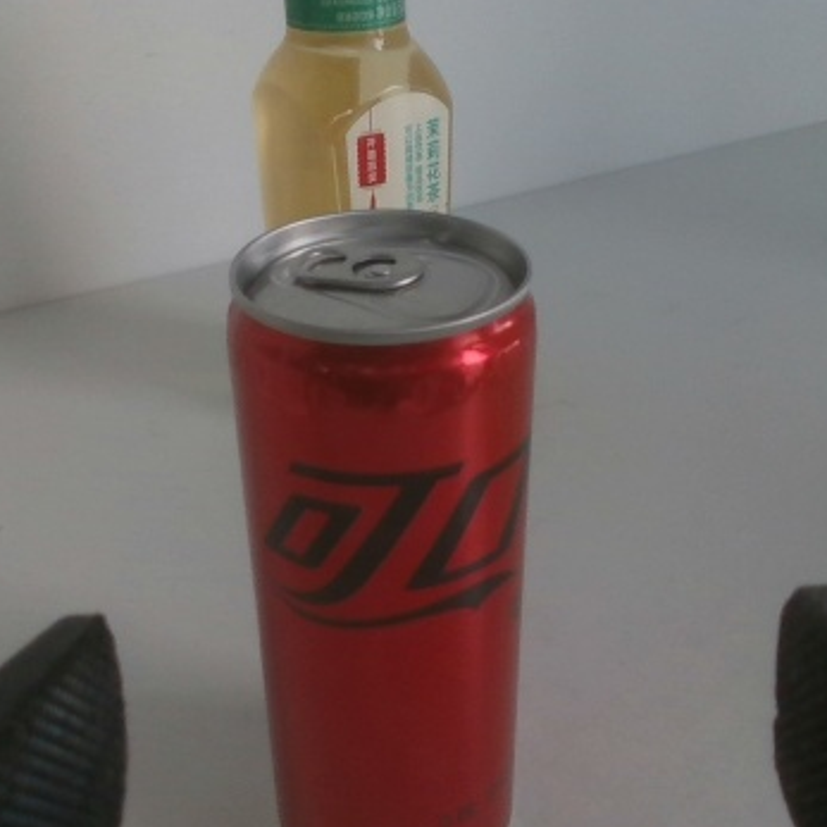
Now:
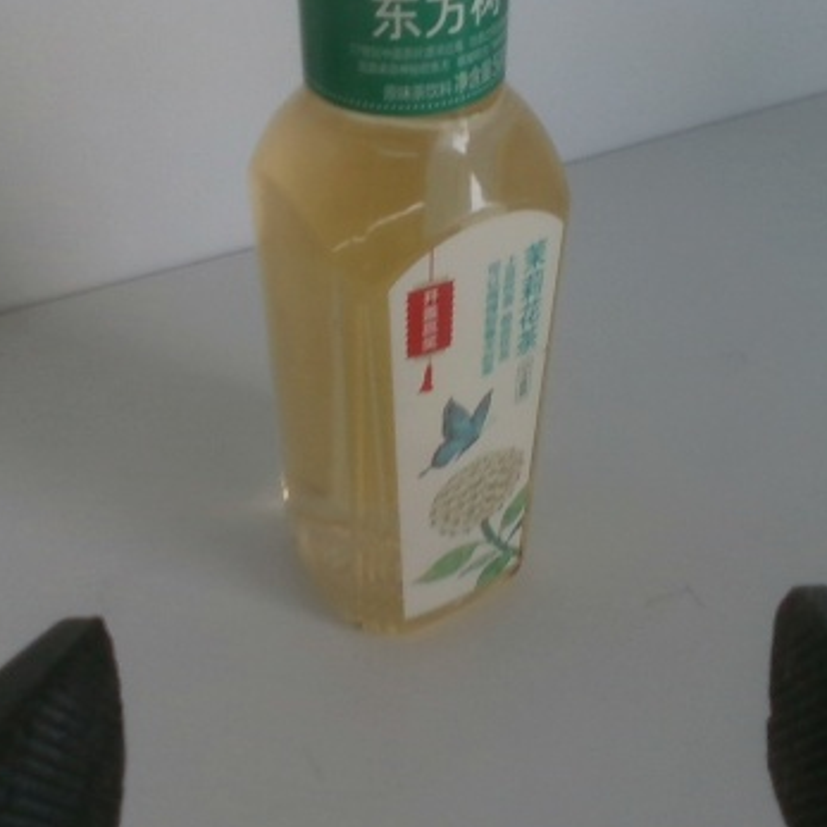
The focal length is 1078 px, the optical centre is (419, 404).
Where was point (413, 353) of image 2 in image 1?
[363, 184]
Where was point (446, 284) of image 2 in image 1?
[380, 135]
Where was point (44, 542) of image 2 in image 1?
[104, 411]
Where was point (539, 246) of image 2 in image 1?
[435, 122]
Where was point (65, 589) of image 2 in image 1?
[123, 432]
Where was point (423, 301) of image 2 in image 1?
[366, 145]
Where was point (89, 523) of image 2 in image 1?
[135, 401]
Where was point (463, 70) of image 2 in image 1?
[380, 5]
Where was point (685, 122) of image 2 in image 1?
[557, 169]
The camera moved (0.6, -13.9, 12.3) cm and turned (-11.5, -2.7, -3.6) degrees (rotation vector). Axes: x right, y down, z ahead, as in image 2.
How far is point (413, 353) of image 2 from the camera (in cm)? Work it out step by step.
In image 1: (363, 184)
Lens distortion: small
Without the rotation = (363, 184) rotated by (11.5, 2.7, 3.6) degrees = (434, -56)
Disparity in y = -56 − 353 = -409 px
Pixels from centre = -56 − 404 = -460 px
Depth = (focal length × move down − pixels from centre × move ahead) ÷ disparity = (1078 × (-13.9) − (-460) × 12.3) ÷ (-409) = (-14984.2 − (-5658)) ÷ (-409) = -9326.2 ÷ (-409) = 22.8 cm
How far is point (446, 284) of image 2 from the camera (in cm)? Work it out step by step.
In image 1: (380, 135)
Lens distortion: small
Without the rotation = (380, 135) rotated by (11.5, 2.7, 3.6) degrees = (455, -111)
Disparity in y = -111 − 284 = -395 px
Pixels from centre = -111 − 404 = -515 px
Depth = (focal length × move down − pixels from centre × move ahead) ÷ disparity = (1078 × (-13.9) − (-515) × 12.3) ÷ (-395) = (-14984.2 − (-6334.5)) ÷ (-395) = -8649.7 ÷ (-395) = 21.9 cm
